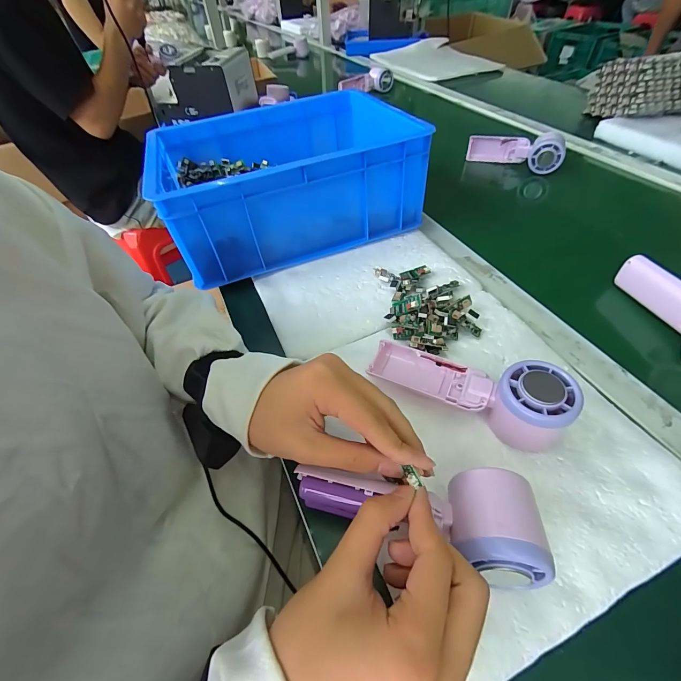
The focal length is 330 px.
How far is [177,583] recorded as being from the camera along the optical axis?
0.920ft

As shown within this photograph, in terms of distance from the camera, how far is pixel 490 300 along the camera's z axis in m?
0.39

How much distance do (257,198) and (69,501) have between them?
0.32m

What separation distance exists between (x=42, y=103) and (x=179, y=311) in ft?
2.76

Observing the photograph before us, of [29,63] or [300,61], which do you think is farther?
[300,61]

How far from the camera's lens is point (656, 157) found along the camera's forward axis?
0.61 meters

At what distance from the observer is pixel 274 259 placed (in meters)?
0.44

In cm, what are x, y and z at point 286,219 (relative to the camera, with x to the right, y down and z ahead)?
(-6.7, -15.1, 41.5)

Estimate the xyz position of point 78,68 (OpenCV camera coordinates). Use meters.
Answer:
(-0.589, -0.613, 0.752)

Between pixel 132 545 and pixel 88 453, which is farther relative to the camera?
pixel 132 545

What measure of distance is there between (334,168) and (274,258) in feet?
0.44

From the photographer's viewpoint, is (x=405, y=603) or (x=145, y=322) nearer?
(x=405, y=603)

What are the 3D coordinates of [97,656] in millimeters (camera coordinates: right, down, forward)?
(-157, 204, 215)

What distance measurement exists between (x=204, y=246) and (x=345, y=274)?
0.17 metres

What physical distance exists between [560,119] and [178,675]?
1173mm

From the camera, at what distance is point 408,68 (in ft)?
3.48

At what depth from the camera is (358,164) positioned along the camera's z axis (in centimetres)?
38.4

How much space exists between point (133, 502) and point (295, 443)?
14.8cm

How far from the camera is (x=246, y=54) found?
689 mm

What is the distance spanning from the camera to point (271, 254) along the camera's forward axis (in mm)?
438

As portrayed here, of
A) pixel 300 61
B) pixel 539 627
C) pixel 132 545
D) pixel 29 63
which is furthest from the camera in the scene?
pixel 300 61

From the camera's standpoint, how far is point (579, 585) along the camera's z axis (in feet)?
0.73

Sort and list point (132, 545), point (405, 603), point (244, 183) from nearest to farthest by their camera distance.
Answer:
point (405, 603), point (132, 545), point (244, 183)
